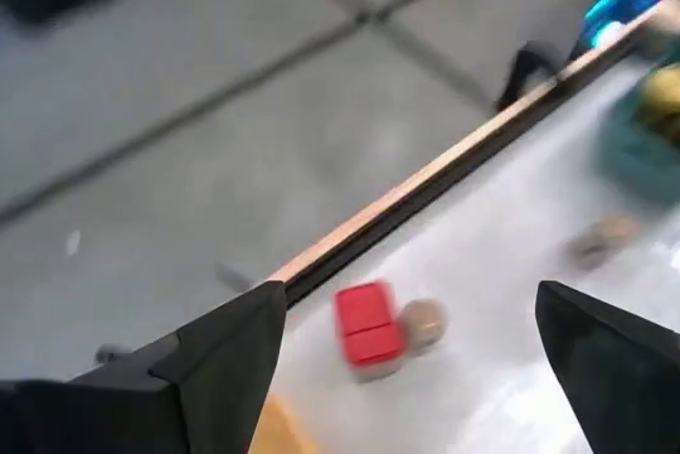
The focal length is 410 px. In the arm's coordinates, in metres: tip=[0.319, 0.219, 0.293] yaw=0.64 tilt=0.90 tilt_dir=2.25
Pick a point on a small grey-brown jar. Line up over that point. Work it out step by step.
Small grey-brown jar: at (422, 323)
Spot straight below the gripper: (407, 426)
Gap right in the picture ≈ 0.014 m
Gap up in the picture ≈ 0.074 m
Picture right, in the arm's axes = (cos(yaw), sin(yaw)) = (cos(0.64), sin(0.64)) = (0.802, 0.597)
Picture up, in the arm's axes = (-sin(yaw), cos(yaw)) = (-0.597, 0.802)
Move = gap right · picture right + gap up · picture up = 0.014 · (0.802, 0.597) + 0.074 · (-0.597, 0.802) = (-0.033, 0.068) m
Goal = tip + move = (0.319, 0.219) + (-0.033, 0.068) = (0.286, 0.287) m
Distance to move = √((-0.033)² + 0.068²) = 0.076 m
Lined up already (within 0.02 m)? 0.076 ≥ 0.02, so no
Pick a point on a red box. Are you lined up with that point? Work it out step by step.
Red box: at (365, 324)
Spot straight below the gripper: (407, 426)
Gap right in the picture ≈ -0.032 m
Gap up in the picture ≈ 0.065 m
Picture right, in the arm's axes = (cos(yaw), sin(yaw)) = (cos(0.64), sin(0.64)) = (0.802, 0.597)
Picture up, in the arm's axes = (-sin(yaw), cos(yaw)) = (-0.597, 0.802)
Move = gap right · picture right + gap up · picture up = -0.032 · (0.802, 0.597) + 0.065 · (-0.597, 0.802) = (-0.064, 0.033) m
Goal = tip + move = (0.319, 0.219) + (-0.064, 0.033) = (0.255, 0.252) m
Distance to move = √((-0.064)² + 0.033²) = 0.072 m
Lined up (within 0.02 m)? 0.072 ≥ 0.02, so no
